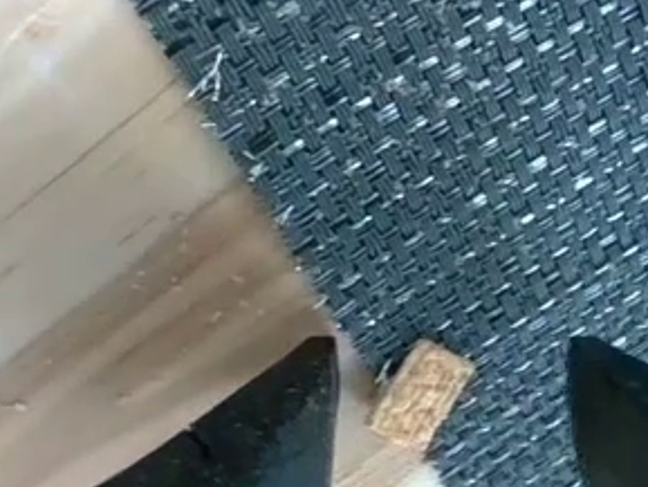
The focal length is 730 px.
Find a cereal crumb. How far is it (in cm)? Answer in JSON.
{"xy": [422, 389], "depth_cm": 12.6}
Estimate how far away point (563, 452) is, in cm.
14.1
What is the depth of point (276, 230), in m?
0.11
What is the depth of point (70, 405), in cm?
11.7
